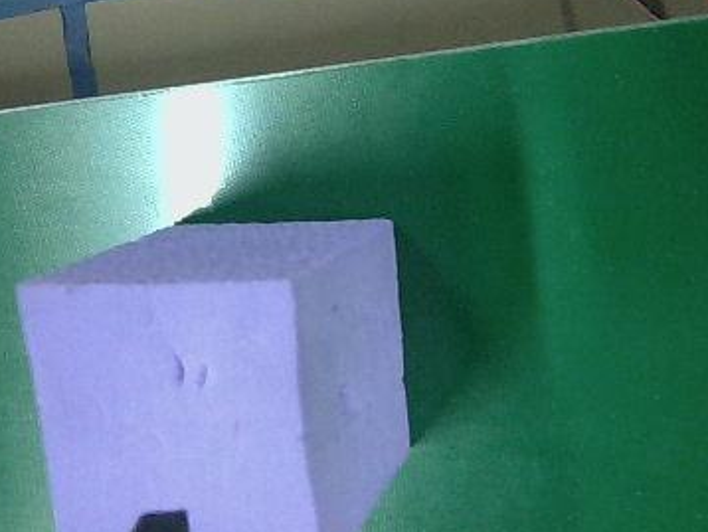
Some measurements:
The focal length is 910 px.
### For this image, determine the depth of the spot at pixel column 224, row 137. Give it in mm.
230

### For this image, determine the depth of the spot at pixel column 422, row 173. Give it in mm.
216

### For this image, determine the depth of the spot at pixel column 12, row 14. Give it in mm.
322

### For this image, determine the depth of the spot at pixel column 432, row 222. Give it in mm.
218

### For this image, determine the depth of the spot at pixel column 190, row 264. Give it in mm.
193

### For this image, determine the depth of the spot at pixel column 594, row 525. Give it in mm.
220

